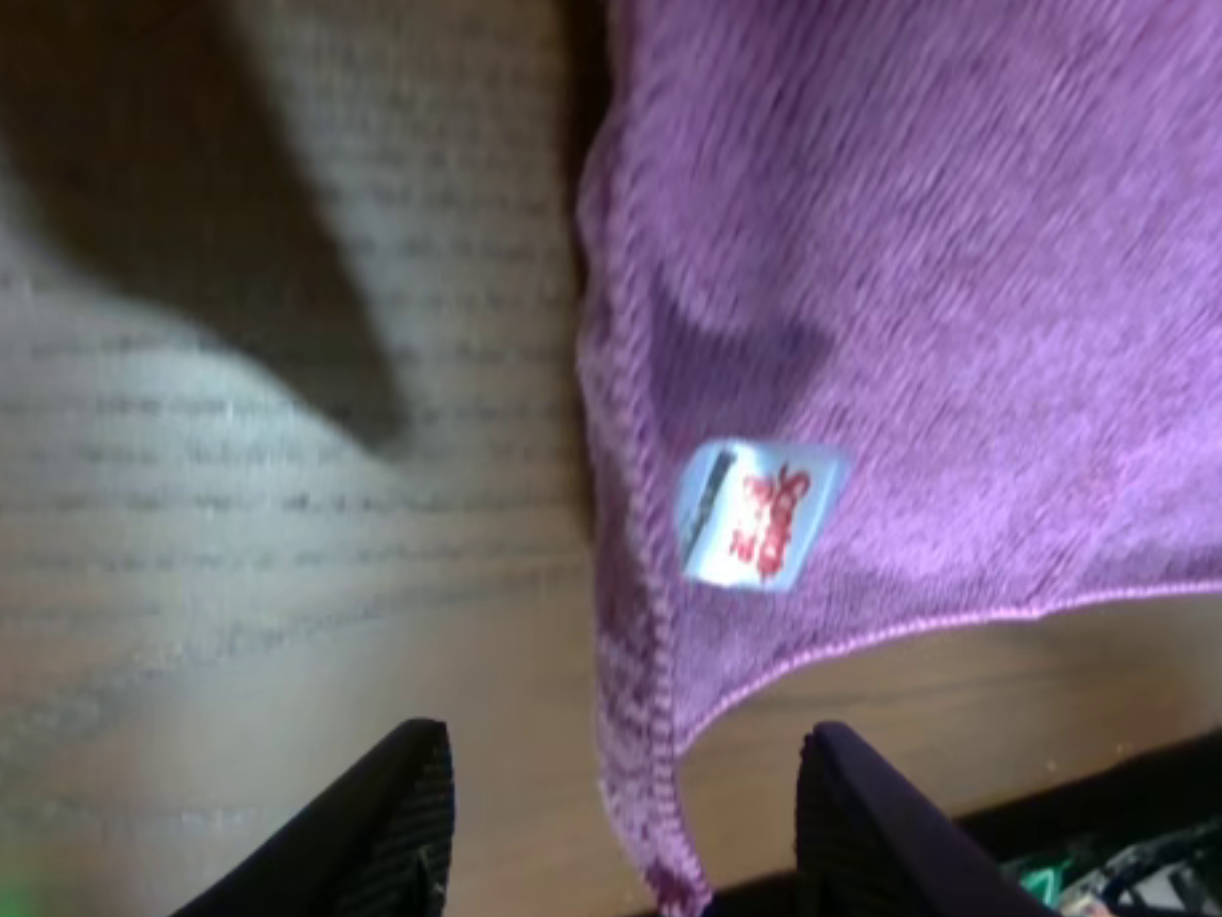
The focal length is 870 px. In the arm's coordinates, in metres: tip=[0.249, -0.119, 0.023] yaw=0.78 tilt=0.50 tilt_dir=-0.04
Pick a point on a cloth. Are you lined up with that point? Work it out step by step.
Cloth: pixel (1022, 225)
Where the gripper would land: (515, 518)
Offset right in the image ≈ 0.065 m
Offset up in the image ≈ 0.036 m
Image right, in the arm's axes = (cos(yaw), sin(yaw)) = (cos(0.78), sin(0.78)) = (0.711, 0.703)
Image up, in the arm's axes = (-sin(yaw), cos(yaw)) = (-0.703, 0.711)
Move = offset right · image right + offset up · image up = 0.065 · (0.711, 0.703) + 0.036 · (-0.703, 0.711) = (0.021, 0.071) m
New position = tip + move = (0.249, -0.119) + (0.021, 0.071) = (0.270, -0.048) m
Distance to move = √(0.021² + 0.071²) = 0.074 m
Lined up (within 0.02 m)? 0.074 ≥ 0.02, so no
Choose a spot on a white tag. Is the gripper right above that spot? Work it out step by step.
White tag: pixel (731, 519)
Where the gripper would land: (515, 518)
Offset right in the image ≈ 0.029 m
Offset up in the image ≈ -0.002 m
Image right, in the arm's axes = (cos(yaw), sin(yaw)) = (cos(0.78), sin(0.78)) = (0.711, 0.703)
Image up, in the arm's axes = (-sin(yaw), cos(yaw)) = (-0.703, 0.711)
Move = offset right · image right + offset up · image up = 0.029 · (0.711, 0.703) + (-0.002) · (-0.703, 0.711) = (0.022, 0.019) m
New position = tip + move = (0.249, -0.119) + (0.022, 0.019) = (0.271, -0.100) m
Distance to move = √(0.022² + 0.019²) = 0.029 m
Lined up (within 0.02 m)? 0.029 ≥ 0.02, so no
